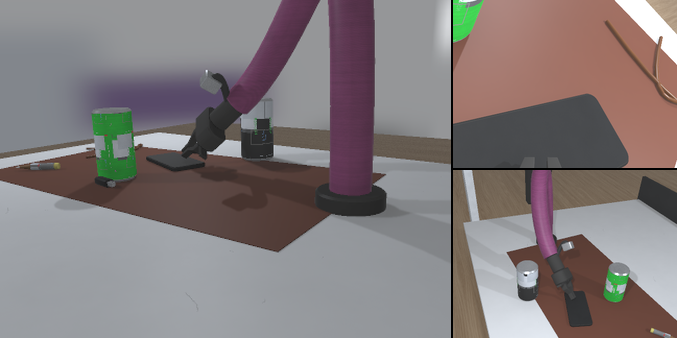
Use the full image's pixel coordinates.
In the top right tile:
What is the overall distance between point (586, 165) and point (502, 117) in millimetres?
72

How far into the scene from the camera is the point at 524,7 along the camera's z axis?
26.2 centimetres

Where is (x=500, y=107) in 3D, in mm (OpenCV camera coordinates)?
(-47, 17, 177)

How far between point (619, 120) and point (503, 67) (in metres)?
0.123

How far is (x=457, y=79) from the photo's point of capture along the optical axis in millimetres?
170

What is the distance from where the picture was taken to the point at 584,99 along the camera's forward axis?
221 mm

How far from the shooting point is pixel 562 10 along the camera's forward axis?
300 mm

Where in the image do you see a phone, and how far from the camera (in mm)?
(536, 136), 171 mm

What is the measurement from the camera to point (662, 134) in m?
0.274

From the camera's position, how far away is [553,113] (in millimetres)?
192

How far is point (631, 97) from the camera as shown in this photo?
0.280m

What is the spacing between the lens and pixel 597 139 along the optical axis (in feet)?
0.667

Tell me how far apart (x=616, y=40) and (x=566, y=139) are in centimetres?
19.0

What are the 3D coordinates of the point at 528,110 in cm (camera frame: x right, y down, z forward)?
(-2.7, 1.9, 18.0)

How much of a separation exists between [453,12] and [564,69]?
4.57 inches
